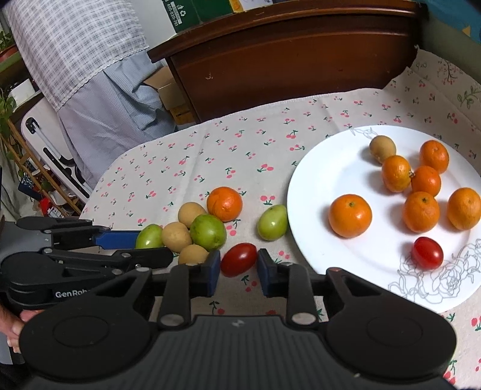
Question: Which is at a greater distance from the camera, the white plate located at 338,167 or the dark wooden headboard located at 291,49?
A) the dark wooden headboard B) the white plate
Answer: A) the dark wooden headboard

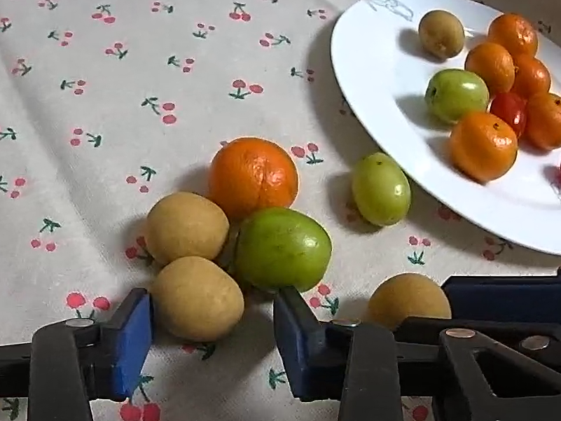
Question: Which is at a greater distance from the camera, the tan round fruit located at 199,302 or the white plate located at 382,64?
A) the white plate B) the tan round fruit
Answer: A) the white plate

